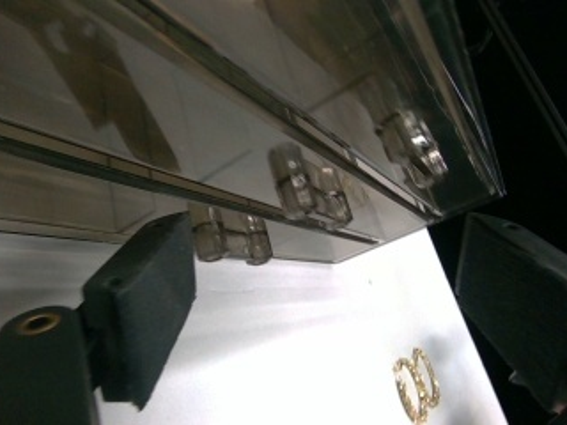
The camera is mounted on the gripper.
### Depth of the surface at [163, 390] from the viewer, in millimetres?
115 mm.

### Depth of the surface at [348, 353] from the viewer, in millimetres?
219 mm.

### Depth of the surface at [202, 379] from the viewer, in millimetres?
129 mm.

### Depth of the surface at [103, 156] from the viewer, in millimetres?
80 mm.

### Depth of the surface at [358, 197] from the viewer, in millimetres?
138 mm.

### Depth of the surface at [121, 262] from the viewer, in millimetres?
68 mm.

